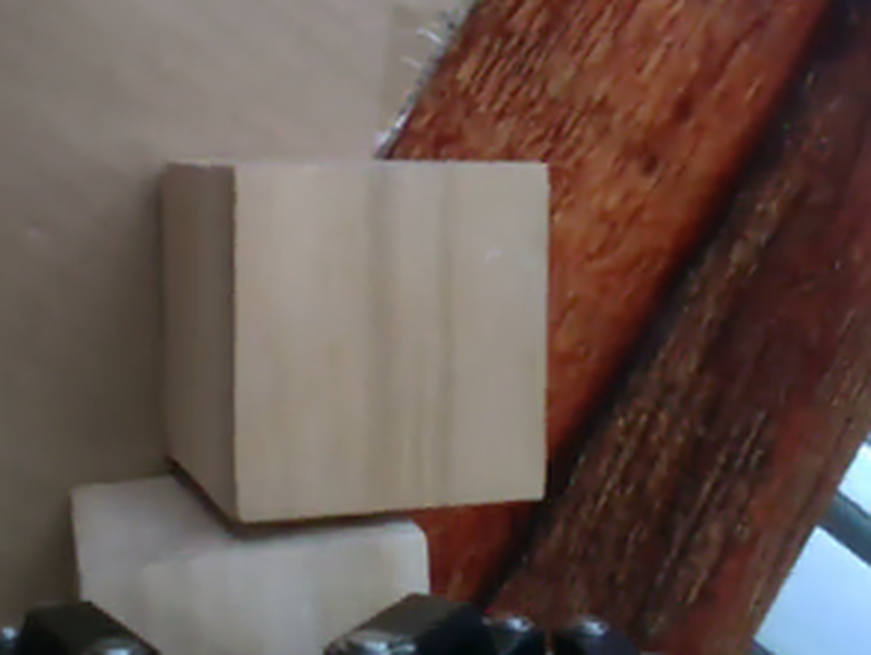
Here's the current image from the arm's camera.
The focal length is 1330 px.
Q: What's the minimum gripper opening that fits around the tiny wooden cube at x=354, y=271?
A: 7.3 cm
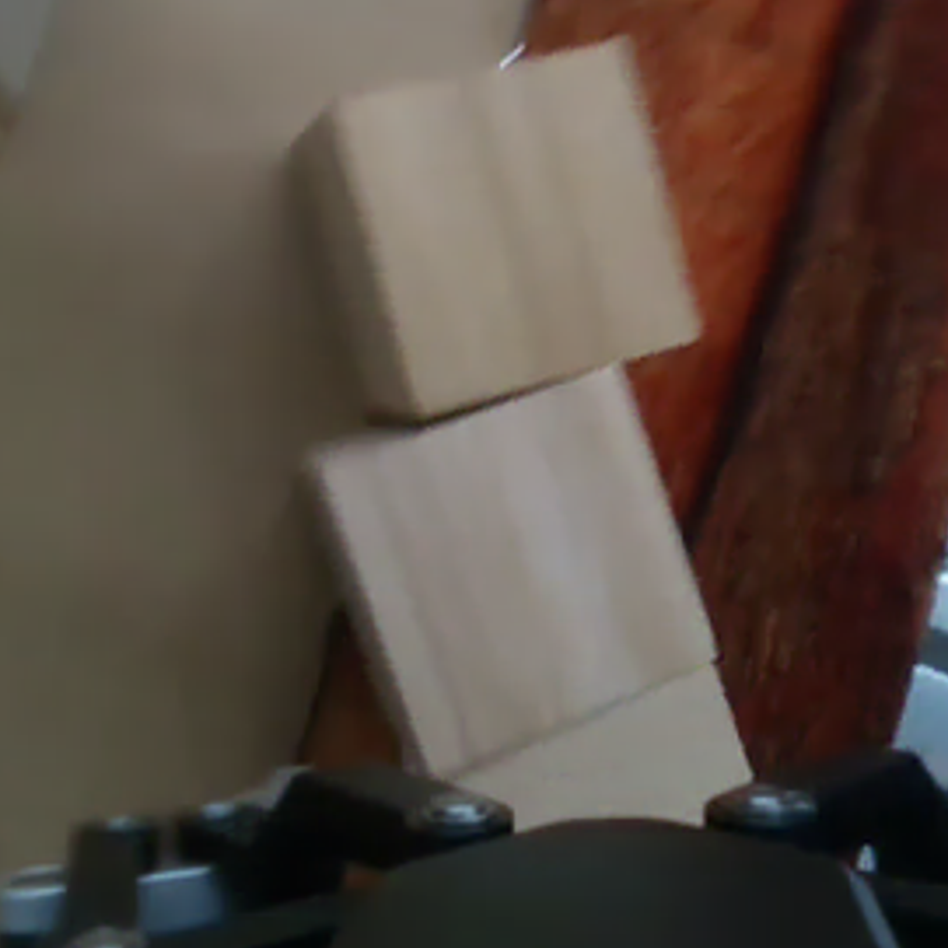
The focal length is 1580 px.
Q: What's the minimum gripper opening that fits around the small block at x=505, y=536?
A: 5.5 cm
